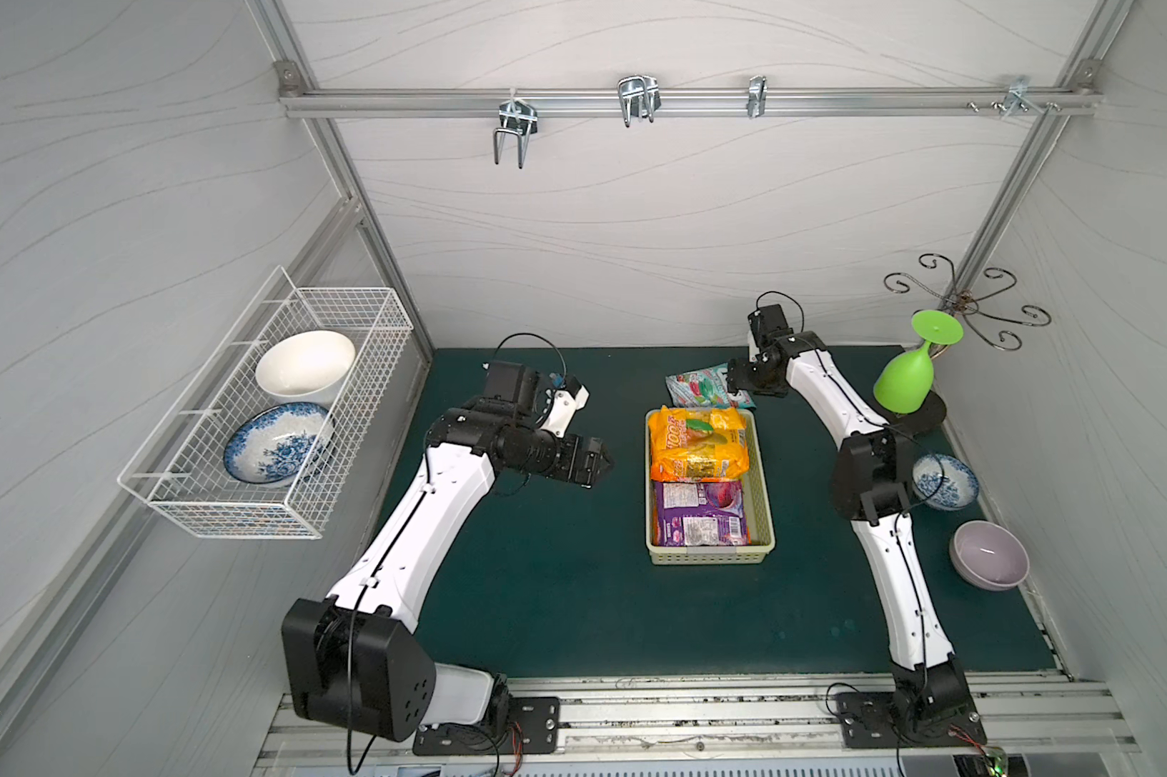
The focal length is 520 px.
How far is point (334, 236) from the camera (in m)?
0.87
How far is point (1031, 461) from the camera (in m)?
0.78
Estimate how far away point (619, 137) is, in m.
0.90
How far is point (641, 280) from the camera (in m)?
1.13
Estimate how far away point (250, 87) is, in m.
0.73
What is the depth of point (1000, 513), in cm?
103.5
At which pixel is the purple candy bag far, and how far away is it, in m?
(687, 513), 0.894 m
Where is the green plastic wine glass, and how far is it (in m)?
(902, 386), 0.890 m
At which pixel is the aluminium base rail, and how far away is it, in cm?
(664, 715), 76.4 cm
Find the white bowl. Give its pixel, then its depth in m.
(291, 362), 0.714 m
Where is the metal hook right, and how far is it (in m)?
(1017, 97), 0.789 m
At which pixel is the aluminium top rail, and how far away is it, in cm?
(295, 100), 78.6 cm
